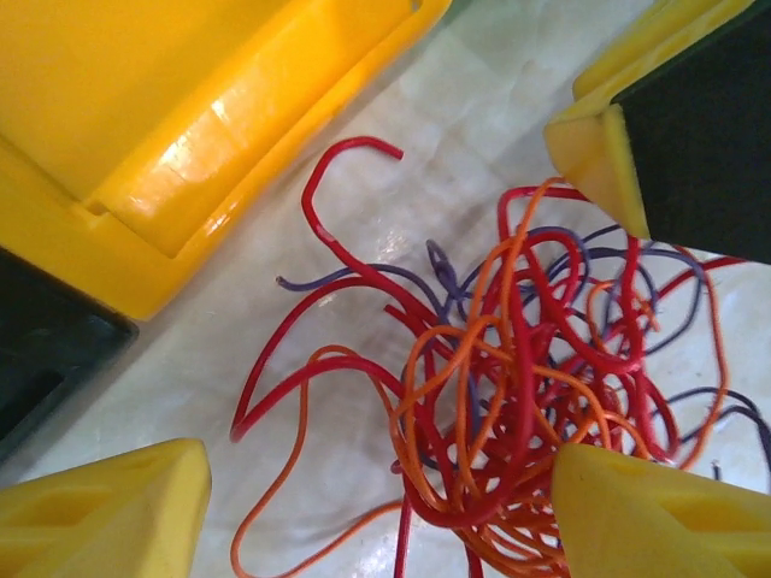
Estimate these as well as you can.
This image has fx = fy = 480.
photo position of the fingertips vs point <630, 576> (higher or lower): higher
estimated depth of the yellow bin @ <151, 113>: 13.4 centimetres
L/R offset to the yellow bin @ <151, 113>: left: 6.6 centimetres
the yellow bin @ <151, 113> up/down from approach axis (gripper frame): up: 5.9 centimetres
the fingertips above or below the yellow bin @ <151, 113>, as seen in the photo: below
